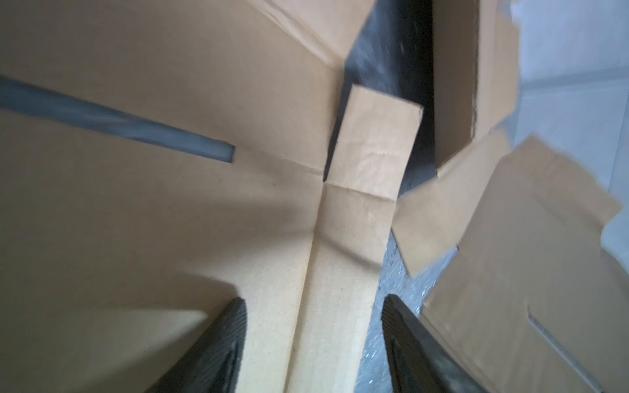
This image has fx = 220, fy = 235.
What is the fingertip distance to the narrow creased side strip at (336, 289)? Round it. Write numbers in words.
Three centimetres.

